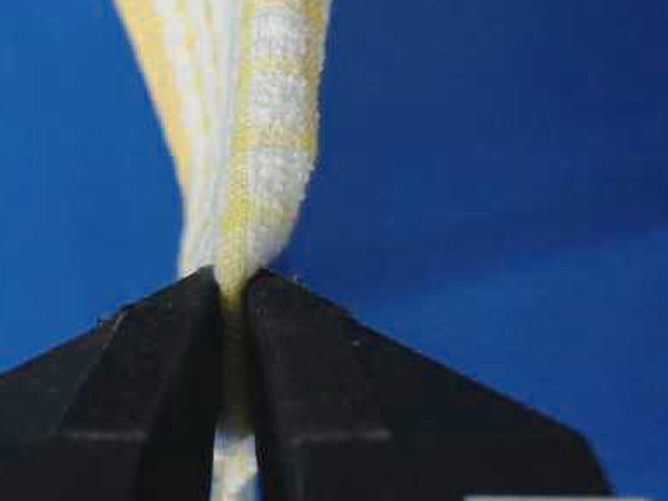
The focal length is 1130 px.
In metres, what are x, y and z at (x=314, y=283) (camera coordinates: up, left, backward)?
(-0.009, 0.005, -0.305)

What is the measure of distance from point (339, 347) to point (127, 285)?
195mm

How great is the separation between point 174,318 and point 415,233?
0.621 ft

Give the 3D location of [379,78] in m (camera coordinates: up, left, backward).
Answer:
(0.049, -0.013, -0.322)

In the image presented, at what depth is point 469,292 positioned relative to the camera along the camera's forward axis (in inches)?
11.92

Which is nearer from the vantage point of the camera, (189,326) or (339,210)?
(189,326)

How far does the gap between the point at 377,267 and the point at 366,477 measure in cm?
22.6

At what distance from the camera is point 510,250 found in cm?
30.6

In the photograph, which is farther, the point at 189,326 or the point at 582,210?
the point at 582,210

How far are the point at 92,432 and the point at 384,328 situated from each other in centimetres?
21.9

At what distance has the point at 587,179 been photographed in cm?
30.9

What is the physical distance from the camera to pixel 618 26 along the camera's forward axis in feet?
1.051

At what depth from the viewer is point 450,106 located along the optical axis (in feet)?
1.045

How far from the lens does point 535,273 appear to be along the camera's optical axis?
0.303 metres

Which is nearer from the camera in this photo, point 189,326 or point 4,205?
point 189,326

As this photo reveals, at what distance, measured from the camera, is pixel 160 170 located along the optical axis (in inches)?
12.15

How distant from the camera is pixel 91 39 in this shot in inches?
12.67

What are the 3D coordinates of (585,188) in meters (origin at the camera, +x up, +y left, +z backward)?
(0.017, -0.067, -0.308)

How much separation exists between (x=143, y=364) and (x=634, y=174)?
22.7cm

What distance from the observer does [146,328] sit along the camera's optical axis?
0.391ft
